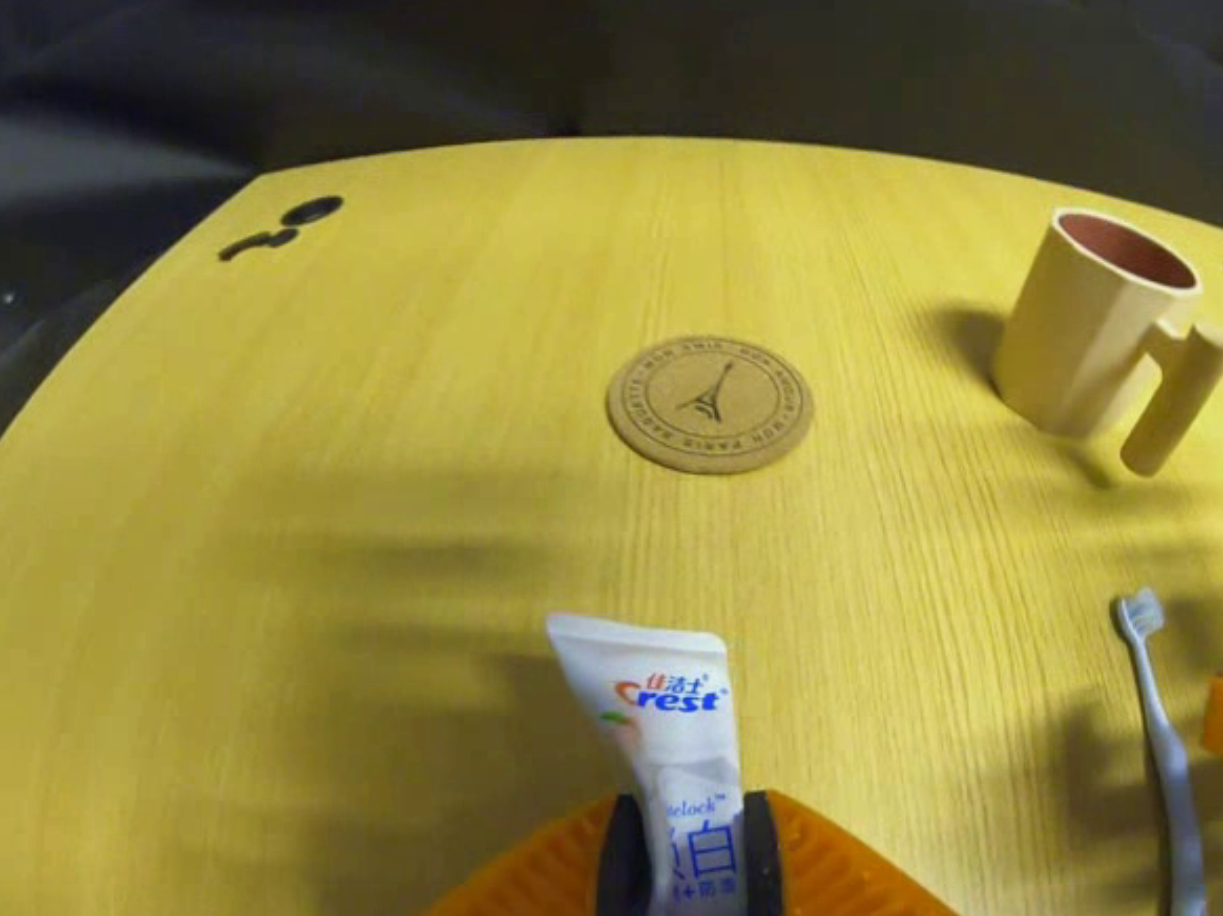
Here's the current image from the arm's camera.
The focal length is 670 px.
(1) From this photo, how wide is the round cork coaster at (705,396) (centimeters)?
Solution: 9.3 cm.
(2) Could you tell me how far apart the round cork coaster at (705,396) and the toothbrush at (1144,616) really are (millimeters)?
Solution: 224 mm.
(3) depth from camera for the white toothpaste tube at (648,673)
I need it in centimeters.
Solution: 13.8 cm.
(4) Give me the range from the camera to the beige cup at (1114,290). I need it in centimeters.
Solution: 22.0 cm.
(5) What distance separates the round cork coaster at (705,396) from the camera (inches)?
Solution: 11.9 in.
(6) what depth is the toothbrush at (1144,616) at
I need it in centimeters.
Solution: 23.3 cm.
